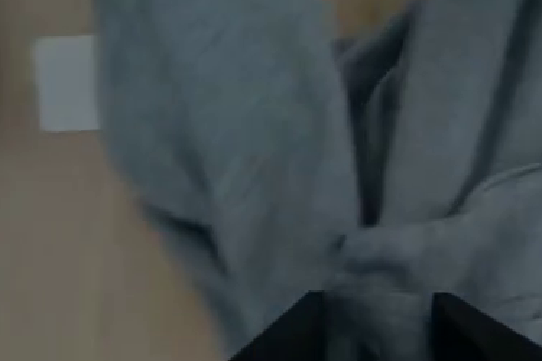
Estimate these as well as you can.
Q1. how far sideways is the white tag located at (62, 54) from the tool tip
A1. Left: 11.3 cm.

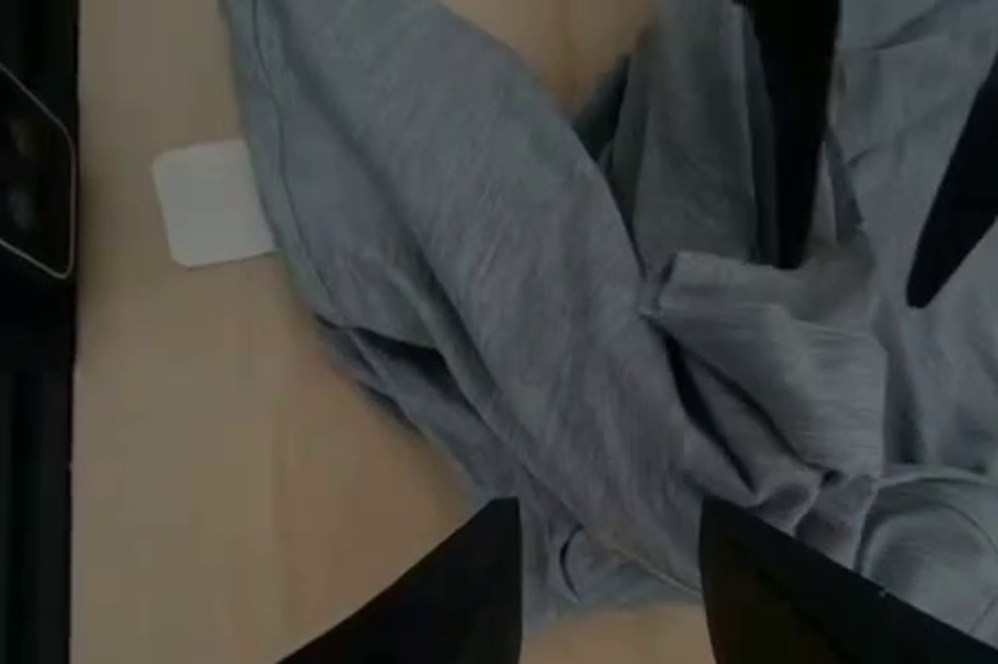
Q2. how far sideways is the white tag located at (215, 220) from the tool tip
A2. Left: 10.5 cm.

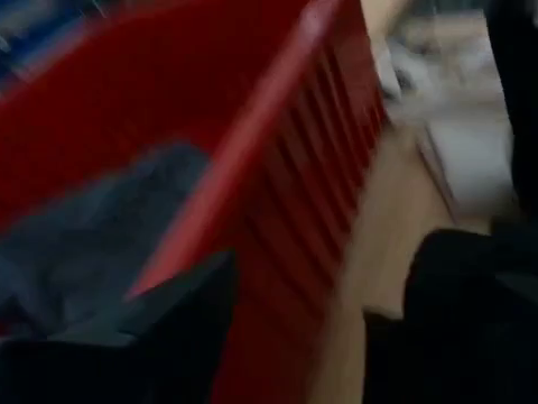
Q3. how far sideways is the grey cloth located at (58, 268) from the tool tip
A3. Left: 25.2 cm.

